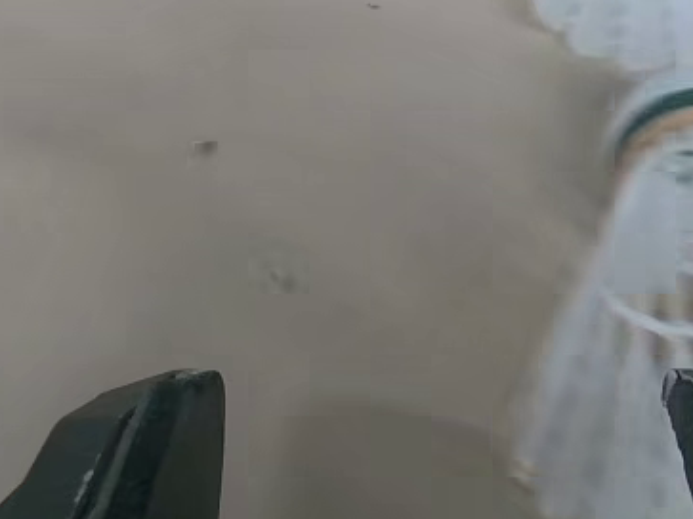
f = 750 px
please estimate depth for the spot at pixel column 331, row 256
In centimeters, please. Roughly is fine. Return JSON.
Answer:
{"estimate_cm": 13}
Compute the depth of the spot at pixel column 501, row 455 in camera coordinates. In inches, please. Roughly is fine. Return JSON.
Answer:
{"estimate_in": 4}
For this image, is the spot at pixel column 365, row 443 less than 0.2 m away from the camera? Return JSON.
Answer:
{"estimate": true}
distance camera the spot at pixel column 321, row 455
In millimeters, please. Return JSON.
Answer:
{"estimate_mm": 104}
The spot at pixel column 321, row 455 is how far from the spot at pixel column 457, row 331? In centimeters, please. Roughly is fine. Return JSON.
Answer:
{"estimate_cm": 3}
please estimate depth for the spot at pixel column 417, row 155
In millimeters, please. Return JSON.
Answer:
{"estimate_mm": 139}
